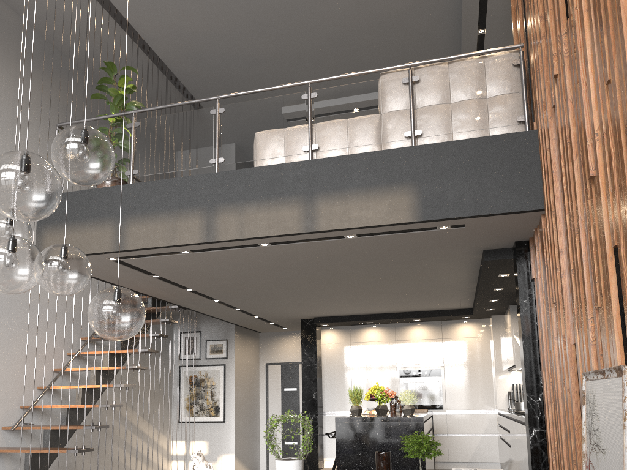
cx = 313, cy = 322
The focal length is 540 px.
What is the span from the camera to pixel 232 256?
4.90 metres

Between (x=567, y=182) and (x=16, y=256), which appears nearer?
(x=16, y=256)

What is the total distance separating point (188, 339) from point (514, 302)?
17.9ft

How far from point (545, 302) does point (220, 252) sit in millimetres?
2710

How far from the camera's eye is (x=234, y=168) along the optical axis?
970 centimetres

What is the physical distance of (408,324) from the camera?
28.4 feet

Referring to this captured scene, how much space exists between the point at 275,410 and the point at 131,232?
6.05 metres

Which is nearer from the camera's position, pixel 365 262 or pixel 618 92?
pixel 618 92

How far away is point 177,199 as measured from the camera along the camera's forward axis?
15.0 feet

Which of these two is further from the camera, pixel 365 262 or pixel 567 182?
pixel 365 262

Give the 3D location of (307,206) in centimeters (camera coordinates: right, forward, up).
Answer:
(-5, 425, 92)

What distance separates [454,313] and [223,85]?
4.81m

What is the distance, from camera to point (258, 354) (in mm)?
10302

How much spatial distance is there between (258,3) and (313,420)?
227 inches

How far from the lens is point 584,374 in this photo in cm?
278

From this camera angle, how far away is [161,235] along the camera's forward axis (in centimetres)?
456

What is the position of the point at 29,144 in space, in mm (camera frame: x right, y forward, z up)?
(-3426, 6470, 2144)

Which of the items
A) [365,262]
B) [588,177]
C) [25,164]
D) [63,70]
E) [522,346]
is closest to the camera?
[25,164]

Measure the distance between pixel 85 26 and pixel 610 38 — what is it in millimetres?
6510

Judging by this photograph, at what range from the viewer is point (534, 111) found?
403 centimetres

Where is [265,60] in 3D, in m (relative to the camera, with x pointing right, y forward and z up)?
(-0.66, 7.34, 3.59)

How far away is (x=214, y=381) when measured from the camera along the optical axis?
30.2 feet

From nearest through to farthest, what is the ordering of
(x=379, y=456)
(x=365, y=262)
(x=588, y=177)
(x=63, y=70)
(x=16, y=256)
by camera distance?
(x=16, y=256) → (x=588, y=177) → (x=379, y=456) → (x=365, y=262) → (x=63, y=70)
